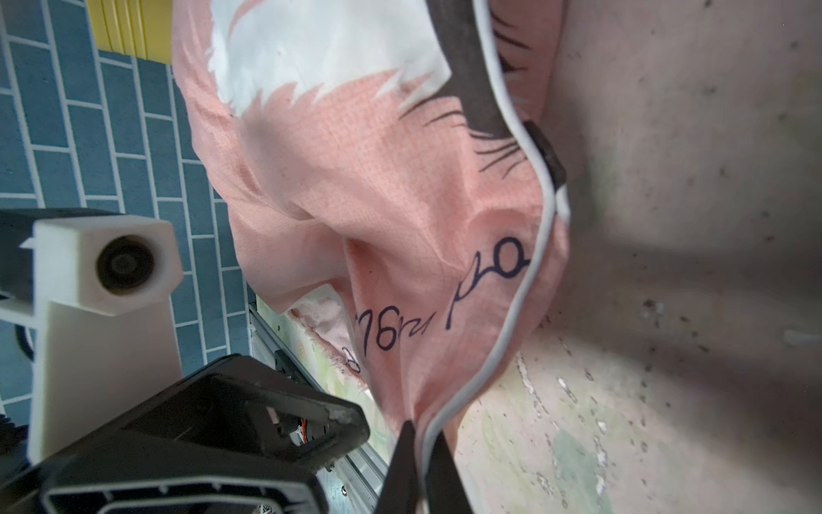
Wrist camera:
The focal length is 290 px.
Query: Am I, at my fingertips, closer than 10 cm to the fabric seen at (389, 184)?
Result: Yes.
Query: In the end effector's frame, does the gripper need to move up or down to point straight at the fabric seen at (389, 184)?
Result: Up.
